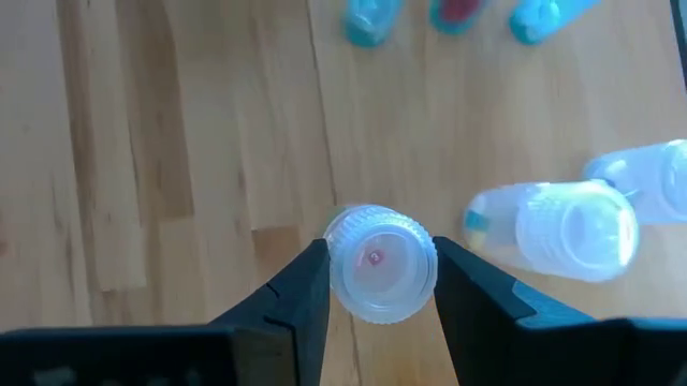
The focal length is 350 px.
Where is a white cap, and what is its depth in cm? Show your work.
Location: (382, 251)
Edges: (375, 206), (390, 322)
Apparent span = sqrt((390 - 375)^2 + (322 - 206)^2) = 117 px
Real span ≈ 3.5 cm
Distance = focal length * real span / apparent span = 350 * 3.5 / 117 = 10.5 cm
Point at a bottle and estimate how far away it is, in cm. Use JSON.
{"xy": [556, 229], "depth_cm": 10.7}
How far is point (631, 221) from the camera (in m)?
0.106
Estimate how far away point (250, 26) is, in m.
0.301
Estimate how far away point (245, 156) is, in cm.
29.4
